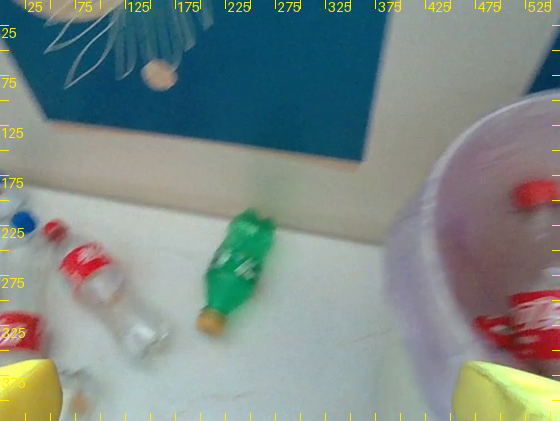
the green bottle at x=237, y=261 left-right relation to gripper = left
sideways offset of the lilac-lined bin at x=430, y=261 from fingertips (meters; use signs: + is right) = 0.086
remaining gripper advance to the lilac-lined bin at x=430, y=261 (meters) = 0.115
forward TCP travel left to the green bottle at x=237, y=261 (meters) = 0.362
